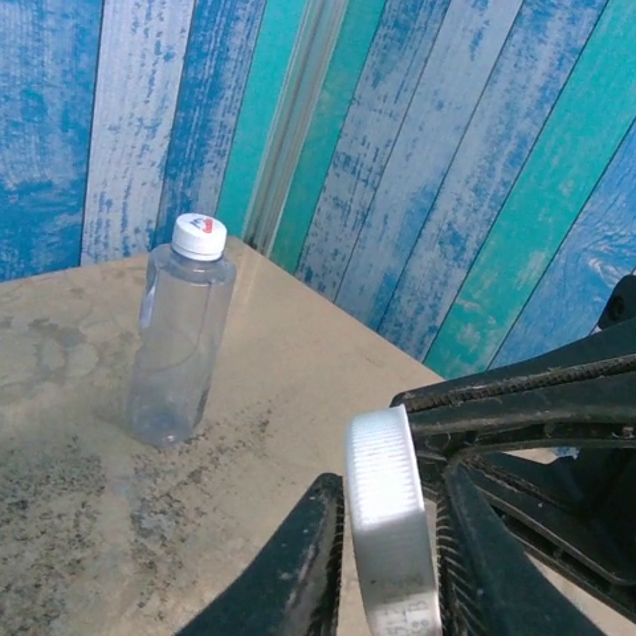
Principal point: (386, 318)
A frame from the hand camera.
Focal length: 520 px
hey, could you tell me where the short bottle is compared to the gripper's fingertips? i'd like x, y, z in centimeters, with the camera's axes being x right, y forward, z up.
[-12.7, 23.3, 6.1]
